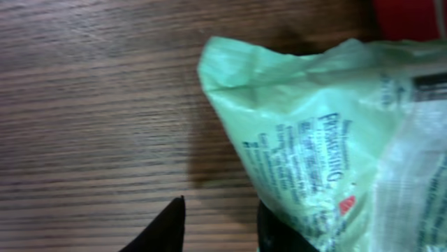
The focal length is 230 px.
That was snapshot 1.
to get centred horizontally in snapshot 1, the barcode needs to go left.
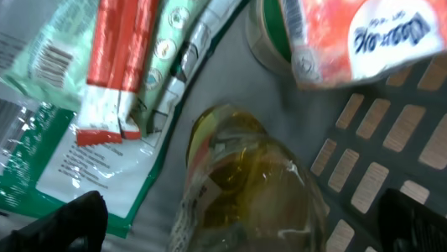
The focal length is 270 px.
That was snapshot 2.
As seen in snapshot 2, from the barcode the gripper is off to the right.
